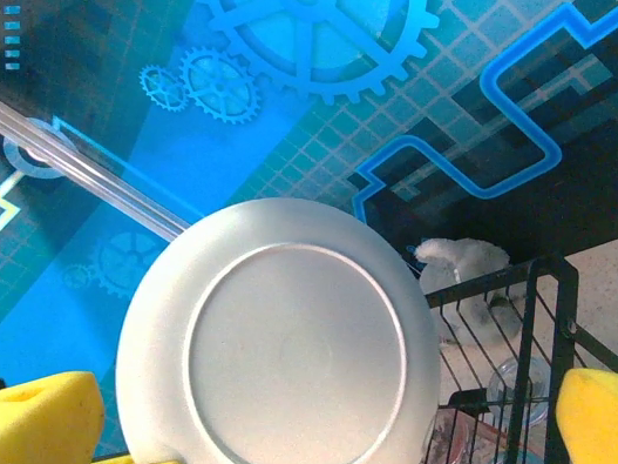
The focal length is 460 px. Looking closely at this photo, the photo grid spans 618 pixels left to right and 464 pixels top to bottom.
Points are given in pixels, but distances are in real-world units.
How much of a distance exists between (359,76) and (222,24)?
18.1cm

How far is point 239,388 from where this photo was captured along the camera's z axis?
23.3 cm

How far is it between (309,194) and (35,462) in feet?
2.23

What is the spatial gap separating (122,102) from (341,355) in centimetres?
65.7

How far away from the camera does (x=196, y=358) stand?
235 millimetres

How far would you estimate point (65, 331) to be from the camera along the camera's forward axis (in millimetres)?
818

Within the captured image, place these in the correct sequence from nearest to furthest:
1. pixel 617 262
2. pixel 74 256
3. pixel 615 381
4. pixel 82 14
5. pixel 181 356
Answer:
1. pixel 615 381
2. pixel 181 356
3. pixel 617 262
4. pixel 82 14
5. pixel 74 256

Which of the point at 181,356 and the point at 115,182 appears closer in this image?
the point at 181,356

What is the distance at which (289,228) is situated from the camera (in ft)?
0.83

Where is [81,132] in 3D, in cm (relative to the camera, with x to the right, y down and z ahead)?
(-41.9, -18.4, 84.9)

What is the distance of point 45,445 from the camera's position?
0.257ft

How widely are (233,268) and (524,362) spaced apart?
0.17 meters

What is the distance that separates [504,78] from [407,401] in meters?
0.37

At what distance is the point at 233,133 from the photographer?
704 millimetres

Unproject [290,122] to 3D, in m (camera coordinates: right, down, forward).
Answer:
(-0.026, -0.153, 0.643)

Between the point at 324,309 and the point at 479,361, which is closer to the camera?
the point at 324,309

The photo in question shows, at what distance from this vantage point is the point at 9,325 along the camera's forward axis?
2.562 feet

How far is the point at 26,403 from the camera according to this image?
3.04 inches

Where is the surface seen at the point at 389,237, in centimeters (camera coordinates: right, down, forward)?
(13.3, 0.9, 75.4)

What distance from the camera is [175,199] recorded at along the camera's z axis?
910 millimetres

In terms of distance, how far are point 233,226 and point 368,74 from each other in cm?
35.3

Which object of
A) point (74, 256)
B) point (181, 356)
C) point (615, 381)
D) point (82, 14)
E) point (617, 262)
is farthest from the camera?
point (74, 256)

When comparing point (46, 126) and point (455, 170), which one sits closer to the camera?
point (455, 170)
